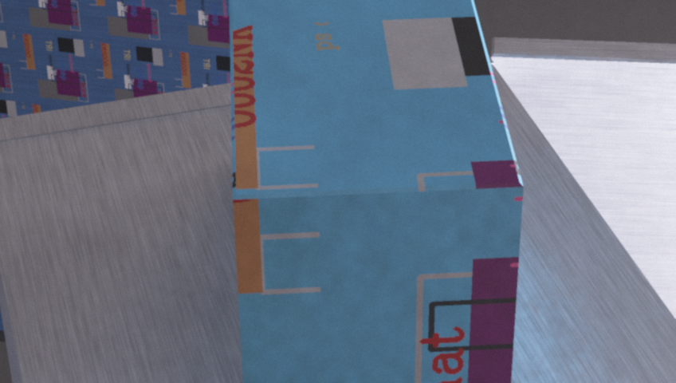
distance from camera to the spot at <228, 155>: 569 mm
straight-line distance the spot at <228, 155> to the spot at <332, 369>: 174 mm
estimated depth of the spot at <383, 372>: 410 mm
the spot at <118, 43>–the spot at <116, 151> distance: 486 mm
